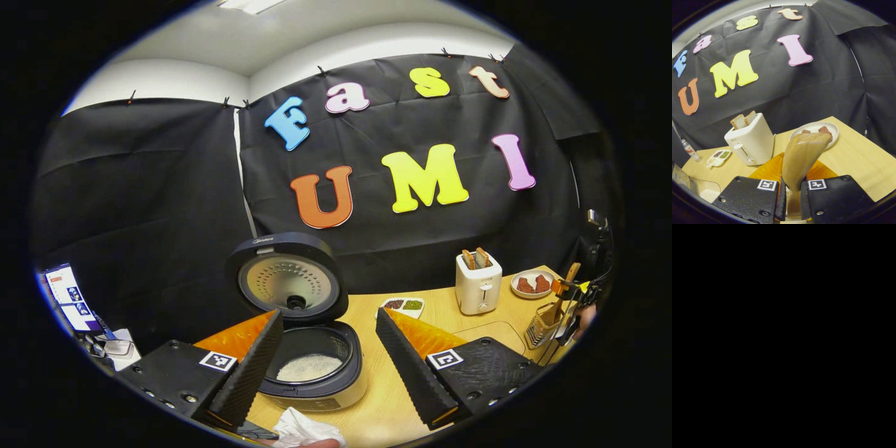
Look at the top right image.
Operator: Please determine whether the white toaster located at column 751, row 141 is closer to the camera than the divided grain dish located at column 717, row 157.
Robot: yes
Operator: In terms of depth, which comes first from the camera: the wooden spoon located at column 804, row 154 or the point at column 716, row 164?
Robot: the wooden spoon located at column 804, row 154
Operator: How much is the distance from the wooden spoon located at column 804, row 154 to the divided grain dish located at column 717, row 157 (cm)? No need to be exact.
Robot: 61 centimetres
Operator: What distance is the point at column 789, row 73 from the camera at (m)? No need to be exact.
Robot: 0.59 metres
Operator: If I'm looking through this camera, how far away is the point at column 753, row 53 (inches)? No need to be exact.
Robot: 23 inches
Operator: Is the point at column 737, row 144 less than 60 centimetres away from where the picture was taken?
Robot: yes
